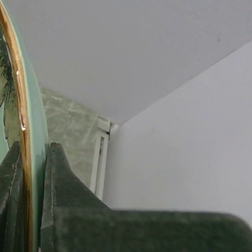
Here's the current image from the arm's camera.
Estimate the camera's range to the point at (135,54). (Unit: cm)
58.0
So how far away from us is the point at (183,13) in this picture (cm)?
50.8
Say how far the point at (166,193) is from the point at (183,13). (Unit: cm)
27.5
